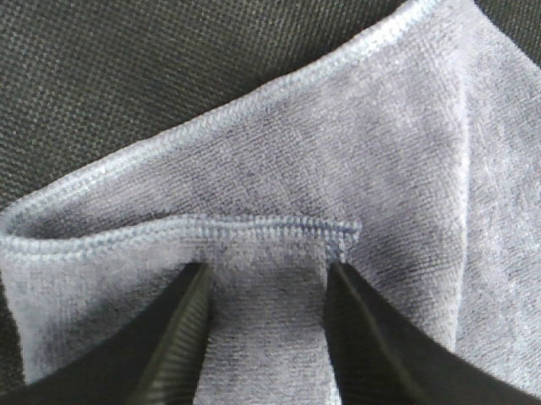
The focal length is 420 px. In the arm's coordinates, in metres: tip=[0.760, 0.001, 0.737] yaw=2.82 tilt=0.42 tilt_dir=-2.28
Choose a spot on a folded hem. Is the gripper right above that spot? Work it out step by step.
Folded hem: at (254, 226)
Spot straight below the gripper: (265, 289)
Offset right in the image ≈ -0.004 m
Offset up in the image ≈ 0.019 m
Image right, in the arm's axes = (cos(yaw), sin(yaw)) = (cos(2.82), sin(2.82)) = (-0.949, 0.316)
Image up, in the arm's axes = (-sin(yaw), cos(yaw)) = (-0.316, -0.949)
Move = offset right × image right + offset up × image up = -0.004 × (-0.949, 0.316) + 0.019 × (-0.316, -0.949) = (-0.002, -0.019) m
Target = tip + move = (0.760, 0.001) + (-0.002, -0.019) = (0.758, -0.018) m
Length of the move = √((-0.002)² + (-0.019)²) = 0.019 m
Lined up (within 0.02 m)? 0.019 < 0.02, so yes
